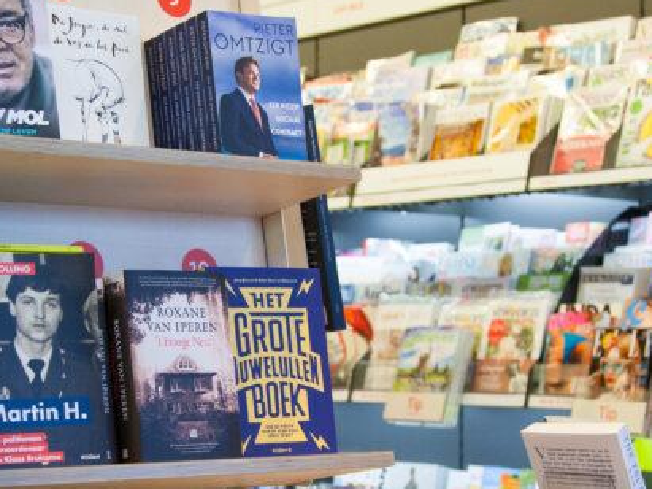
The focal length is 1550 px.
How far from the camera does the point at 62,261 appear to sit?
214 cm

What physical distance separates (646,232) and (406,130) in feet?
2.36

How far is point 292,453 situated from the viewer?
2.27m

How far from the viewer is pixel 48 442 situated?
6.77 ft

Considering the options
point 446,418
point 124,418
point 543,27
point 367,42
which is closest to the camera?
point 124,418

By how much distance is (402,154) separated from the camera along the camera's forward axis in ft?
14.3

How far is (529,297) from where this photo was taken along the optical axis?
158 inches

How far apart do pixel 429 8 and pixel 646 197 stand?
1651 mm

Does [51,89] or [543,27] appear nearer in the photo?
[51,89]

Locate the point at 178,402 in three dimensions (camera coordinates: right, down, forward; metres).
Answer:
(-0.21, 0.22, 2.18)

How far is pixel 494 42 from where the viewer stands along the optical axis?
469 centimetres

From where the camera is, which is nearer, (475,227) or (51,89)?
(51,89)

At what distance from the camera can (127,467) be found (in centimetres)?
207

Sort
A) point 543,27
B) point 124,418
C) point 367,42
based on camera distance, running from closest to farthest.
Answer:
1. point 124,418
2. point 543,27
3. point 367,42

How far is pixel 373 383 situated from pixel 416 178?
569mm

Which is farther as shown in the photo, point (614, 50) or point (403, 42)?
point (403, 42)

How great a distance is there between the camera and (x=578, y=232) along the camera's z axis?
4.26 metres

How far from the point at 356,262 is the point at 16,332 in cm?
265

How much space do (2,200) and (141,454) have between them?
1.61 feet

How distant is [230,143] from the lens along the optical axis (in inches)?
92.6

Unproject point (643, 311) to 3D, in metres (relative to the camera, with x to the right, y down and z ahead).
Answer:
(0.76, 0.16, 3.75)

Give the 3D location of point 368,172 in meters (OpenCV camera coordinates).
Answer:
(0.12, -0.20, 4.39)

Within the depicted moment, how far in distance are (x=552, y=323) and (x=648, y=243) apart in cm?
42
